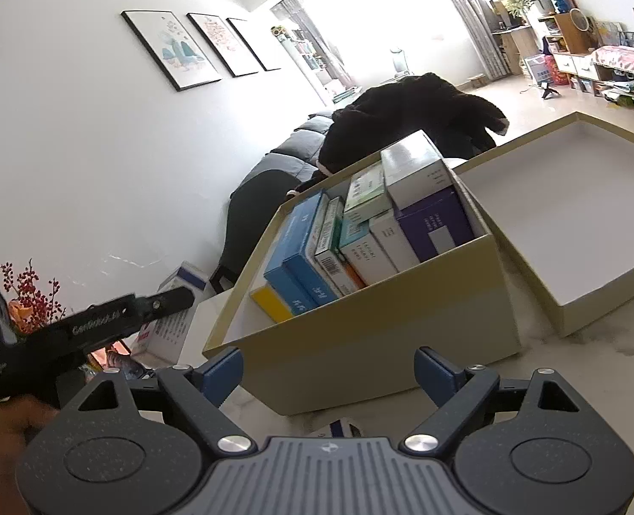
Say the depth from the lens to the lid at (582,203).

Close to 0.260 metres.

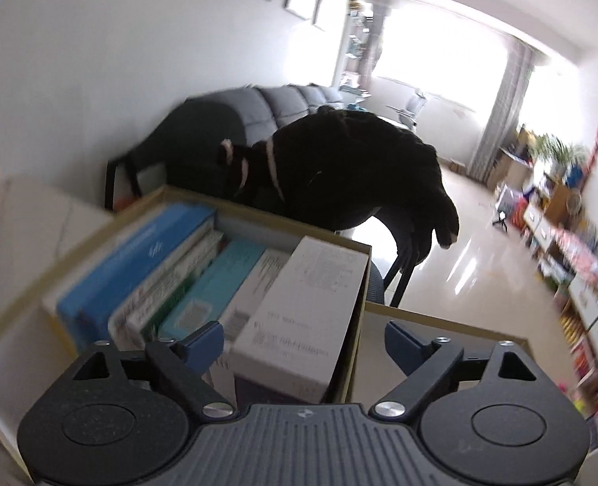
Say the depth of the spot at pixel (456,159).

Close to 3.867 metres.

